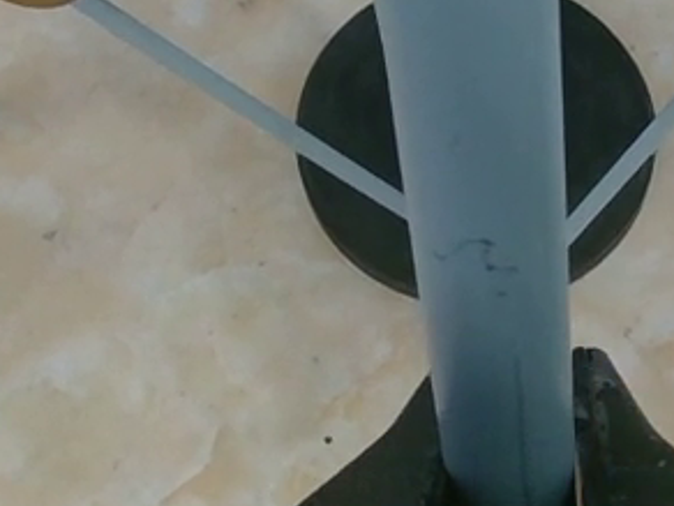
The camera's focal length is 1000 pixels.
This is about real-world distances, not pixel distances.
The segment joining the spot at x=40, y=229 and the spot at x=559, y=246 has a length of 272 mm.
Between the spot at x=75, y=350 and the spot at x=624, y=490, the one lying at greater depth is the spot at x=75, y=350.
In this image, the depth of the spot at x=451, y=10 is roughly 68 mm.
Of the spot at x=40, y=229 and the spot at x=550, y=5, the camera is farther from the spot at x=40, y=229.
From where the picture was taken, the spot at x=430, y=176 is about 77 mm away.
